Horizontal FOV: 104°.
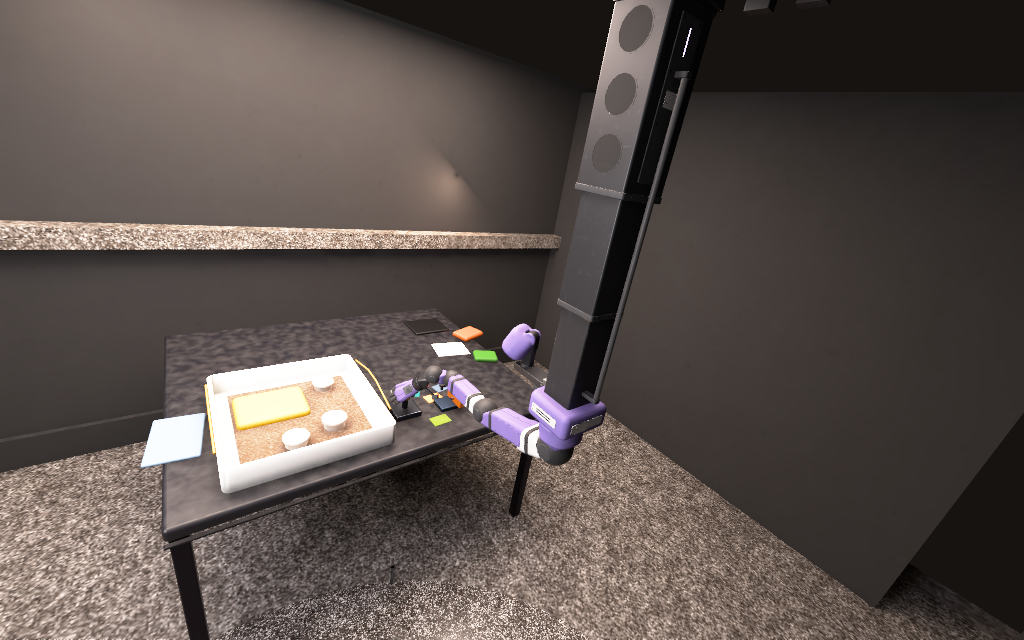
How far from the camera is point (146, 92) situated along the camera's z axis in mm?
1864

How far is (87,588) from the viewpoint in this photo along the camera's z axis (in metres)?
1.66

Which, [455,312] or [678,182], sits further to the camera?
[455,312]

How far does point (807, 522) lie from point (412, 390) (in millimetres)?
2407

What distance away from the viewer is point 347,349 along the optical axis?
2.27 meters

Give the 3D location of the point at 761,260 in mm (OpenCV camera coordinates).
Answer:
(1481, -353, 2408)

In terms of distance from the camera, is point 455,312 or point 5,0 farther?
point 455,312

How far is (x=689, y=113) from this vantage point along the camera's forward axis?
264.8 centimetres

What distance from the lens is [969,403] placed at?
5.939 ft

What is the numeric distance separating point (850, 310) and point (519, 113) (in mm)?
2459

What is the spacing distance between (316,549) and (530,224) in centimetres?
273.9

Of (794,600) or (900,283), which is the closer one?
(900,283)

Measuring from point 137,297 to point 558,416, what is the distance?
236.2cm

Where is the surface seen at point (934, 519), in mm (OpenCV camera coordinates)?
(2021, 954, 1941)

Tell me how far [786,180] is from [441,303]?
8.001ft

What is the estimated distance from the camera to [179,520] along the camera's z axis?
1201 millimetres

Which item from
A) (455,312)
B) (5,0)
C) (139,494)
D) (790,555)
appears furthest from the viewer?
(455,312)

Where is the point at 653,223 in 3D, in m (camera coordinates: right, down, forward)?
(1.025, -0.699, 2.938)

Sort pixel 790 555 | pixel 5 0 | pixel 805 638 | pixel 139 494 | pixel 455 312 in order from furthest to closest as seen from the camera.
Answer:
1. pixel 455 312
2. pixel 790 555
3. pixel 139 494
4. pixel 805 638
5. pixel 5 0

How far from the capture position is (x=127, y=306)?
212.6cm

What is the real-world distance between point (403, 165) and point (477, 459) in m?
2.02

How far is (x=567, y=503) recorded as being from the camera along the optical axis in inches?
97.76

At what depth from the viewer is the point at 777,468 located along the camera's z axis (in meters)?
2.46
